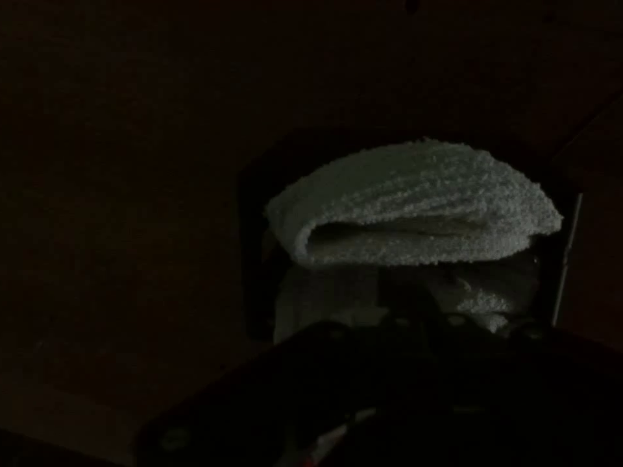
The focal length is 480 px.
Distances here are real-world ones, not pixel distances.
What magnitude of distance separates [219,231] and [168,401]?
0.178m

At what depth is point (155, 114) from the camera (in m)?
0.330

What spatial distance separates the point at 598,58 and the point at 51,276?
0.422 m

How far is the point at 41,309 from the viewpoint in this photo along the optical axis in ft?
1.345

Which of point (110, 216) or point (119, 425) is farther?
point (119, 425)

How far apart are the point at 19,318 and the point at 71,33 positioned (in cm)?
24.9

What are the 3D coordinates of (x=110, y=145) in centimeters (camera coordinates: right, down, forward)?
(-14.4, -6.3, 34.4)

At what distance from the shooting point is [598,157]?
0.956ft

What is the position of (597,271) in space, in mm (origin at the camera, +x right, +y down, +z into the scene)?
(192, 26, 318)

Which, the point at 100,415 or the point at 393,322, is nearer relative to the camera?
the point at 393,322

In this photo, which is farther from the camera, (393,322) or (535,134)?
(535,134)

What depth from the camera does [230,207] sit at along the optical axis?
0.346 meters

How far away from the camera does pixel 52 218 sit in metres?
0.375

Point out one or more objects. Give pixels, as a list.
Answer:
- thin cable (619, 97)
- towel (416, 201)

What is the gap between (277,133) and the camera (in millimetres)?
321

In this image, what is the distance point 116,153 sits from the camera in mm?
346

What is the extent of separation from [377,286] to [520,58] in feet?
0.644

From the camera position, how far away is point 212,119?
0.325 m
